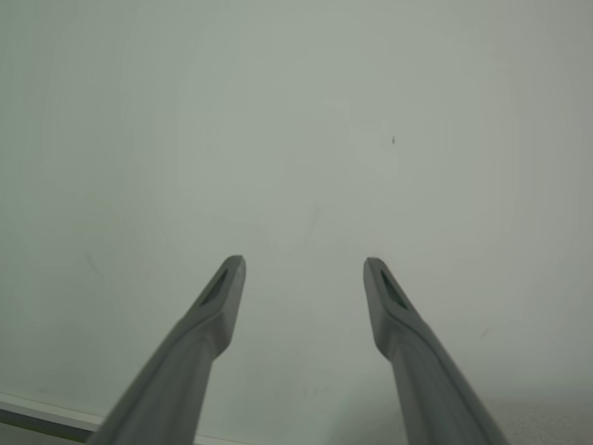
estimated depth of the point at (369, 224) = 0.393 meters
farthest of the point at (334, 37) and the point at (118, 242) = The point at (118, 242)
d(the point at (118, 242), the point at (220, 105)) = 0.242 meters
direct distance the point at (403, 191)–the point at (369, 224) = 0.059 meters
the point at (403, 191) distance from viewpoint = 0.379 meters
